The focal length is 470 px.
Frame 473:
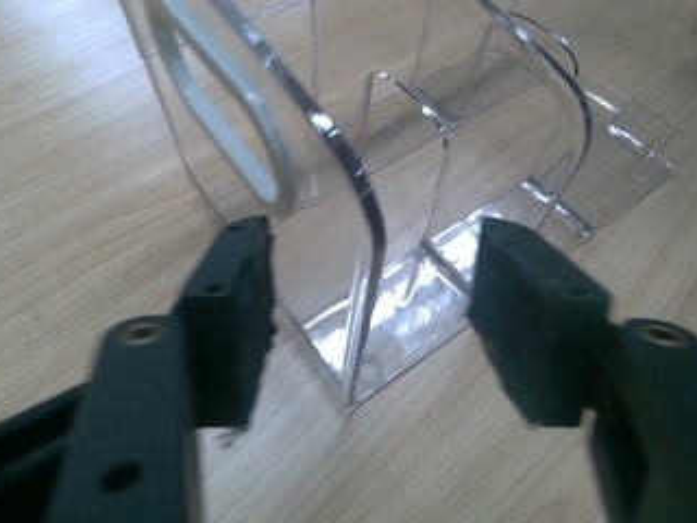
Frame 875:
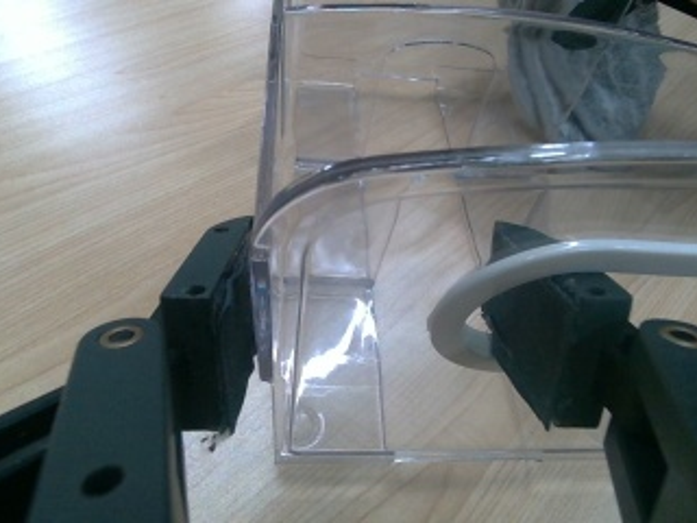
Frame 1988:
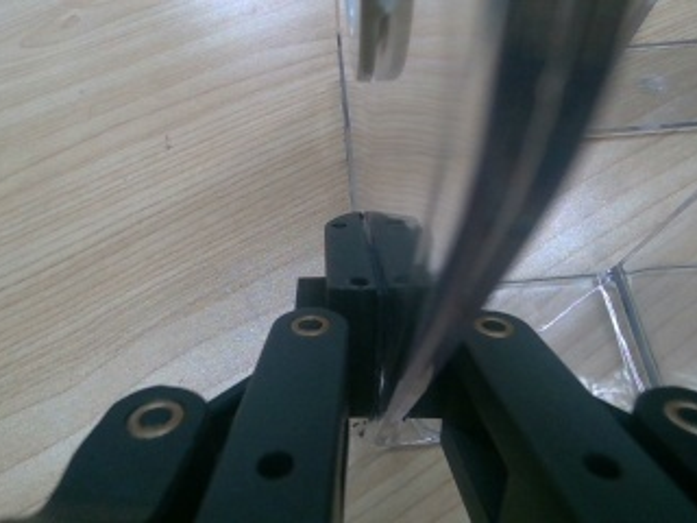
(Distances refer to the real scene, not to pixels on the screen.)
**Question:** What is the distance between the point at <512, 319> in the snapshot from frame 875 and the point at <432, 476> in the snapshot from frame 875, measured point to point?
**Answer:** Straight line: 4.1 inches.

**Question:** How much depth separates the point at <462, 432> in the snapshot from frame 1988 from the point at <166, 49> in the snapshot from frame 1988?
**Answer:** 4.8 inches more distance.

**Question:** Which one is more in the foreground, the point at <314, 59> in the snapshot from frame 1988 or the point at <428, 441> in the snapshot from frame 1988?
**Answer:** I'd say the point at <428, 441> in the snapshot from frame 1988.

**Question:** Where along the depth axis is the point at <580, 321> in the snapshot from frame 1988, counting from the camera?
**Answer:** Depth: 5.8 inches.

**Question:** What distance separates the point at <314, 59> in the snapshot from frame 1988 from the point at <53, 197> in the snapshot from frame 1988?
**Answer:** It comes to 4.5 inches.

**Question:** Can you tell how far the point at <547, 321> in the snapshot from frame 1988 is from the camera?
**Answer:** 5.8 inches.

